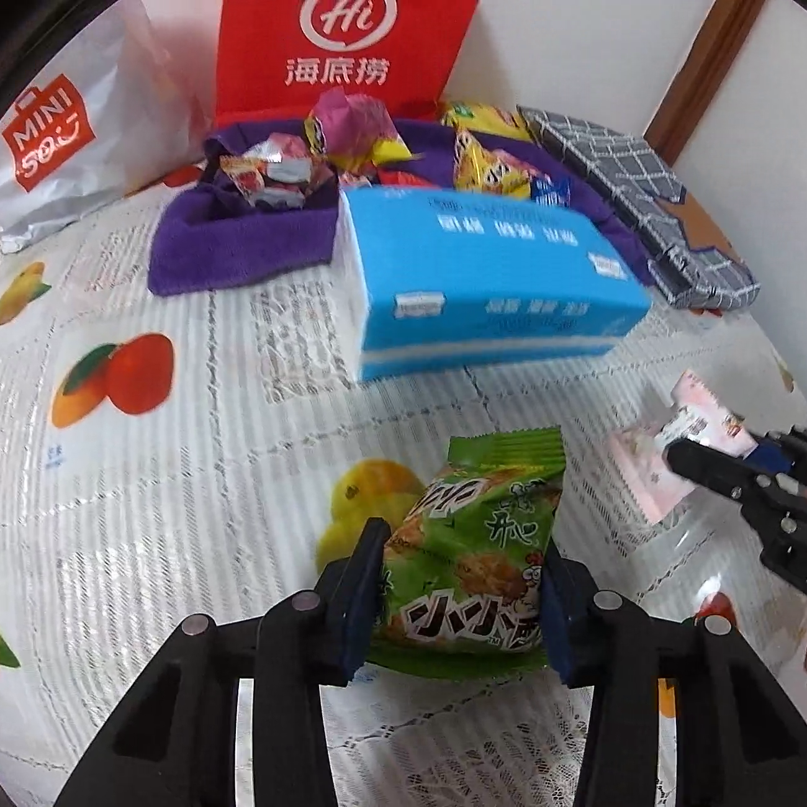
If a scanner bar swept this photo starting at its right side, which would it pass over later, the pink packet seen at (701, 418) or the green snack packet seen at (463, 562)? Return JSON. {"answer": "the green snack packet"}
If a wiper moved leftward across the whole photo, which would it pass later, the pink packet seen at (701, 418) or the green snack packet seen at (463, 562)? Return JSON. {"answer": "the green snack packet"}
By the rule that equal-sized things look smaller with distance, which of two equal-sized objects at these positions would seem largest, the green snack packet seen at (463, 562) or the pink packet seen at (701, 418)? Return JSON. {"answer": "the green snack packet"}
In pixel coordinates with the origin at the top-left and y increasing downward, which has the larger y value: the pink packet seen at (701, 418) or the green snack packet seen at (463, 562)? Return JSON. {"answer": "the green snack packet"}
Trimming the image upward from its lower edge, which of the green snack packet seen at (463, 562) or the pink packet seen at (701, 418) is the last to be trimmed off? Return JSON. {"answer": "the pink packet"}
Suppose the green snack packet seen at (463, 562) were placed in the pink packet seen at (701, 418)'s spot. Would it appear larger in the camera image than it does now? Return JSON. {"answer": "no"}
